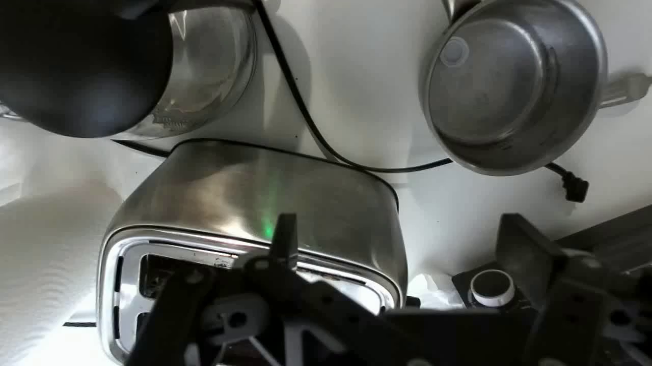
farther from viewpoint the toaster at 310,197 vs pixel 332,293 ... The toaster at 310,197.
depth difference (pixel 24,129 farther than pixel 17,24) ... 22.9 cm.
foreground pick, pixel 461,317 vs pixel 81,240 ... Pixel 461,317.
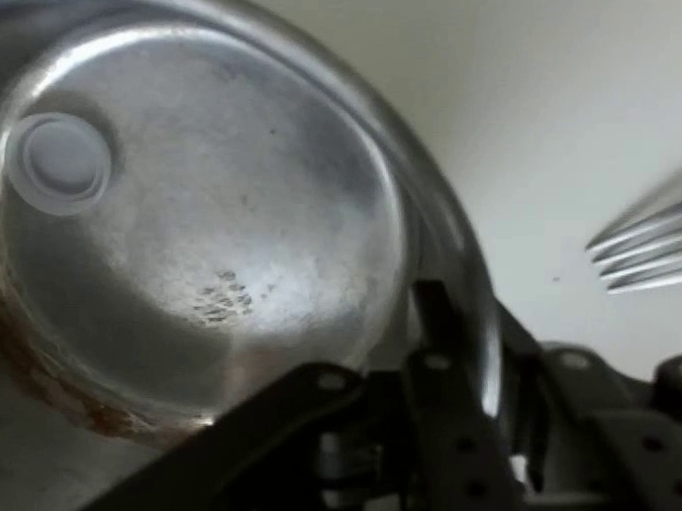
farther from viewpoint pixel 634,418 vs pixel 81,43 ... Pixel 81,43.
